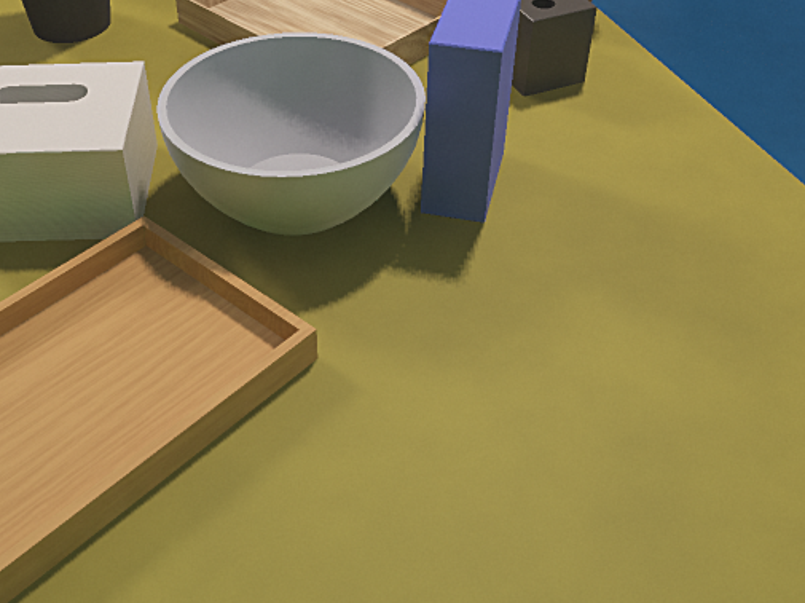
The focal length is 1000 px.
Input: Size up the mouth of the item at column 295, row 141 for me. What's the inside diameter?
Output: ~0.138 meters
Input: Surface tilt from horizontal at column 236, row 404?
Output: ~90 deg
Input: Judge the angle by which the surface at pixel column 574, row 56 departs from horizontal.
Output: ~90 deg
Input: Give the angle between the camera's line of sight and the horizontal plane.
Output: ~43 deg
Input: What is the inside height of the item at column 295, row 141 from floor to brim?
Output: ~0.064 meters
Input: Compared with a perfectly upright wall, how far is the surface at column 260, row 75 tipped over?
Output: ~18 deg
